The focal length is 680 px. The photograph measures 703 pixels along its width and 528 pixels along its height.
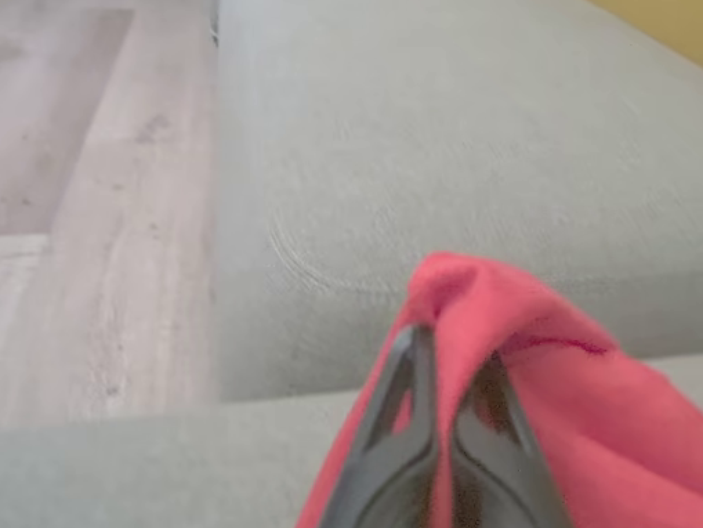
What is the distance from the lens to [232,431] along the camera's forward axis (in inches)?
10.34

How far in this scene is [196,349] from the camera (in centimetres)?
86.3

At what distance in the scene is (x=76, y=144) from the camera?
1318 millimetres

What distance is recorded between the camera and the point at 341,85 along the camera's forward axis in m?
0.615

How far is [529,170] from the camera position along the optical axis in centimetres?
48.3

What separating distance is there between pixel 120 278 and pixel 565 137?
67.9cm

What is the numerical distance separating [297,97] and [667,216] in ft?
1.080

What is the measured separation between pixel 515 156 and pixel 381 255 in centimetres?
14.9

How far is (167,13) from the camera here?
2.058 meters

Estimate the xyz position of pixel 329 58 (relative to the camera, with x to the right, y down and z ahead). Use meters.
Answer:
(-0.019, -0.198, 0.671)

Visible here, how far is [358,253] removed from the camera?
1.388ft

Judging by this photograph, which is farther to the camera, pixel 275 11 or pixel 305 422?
pixel 275 11

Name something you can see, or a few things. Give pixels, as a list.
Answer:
- garment (662,512)

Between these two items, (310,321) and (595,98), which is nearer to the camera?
(310,321)

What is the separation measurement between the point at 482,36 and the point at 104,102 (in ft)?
3.242

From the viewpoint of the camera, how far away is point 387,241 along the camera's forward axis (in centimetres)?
42.6

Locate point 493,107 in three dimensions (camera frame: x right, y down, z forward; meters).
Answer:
(0.120, -0.132, 0.563)

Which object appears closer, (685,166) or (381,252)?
(381,252)
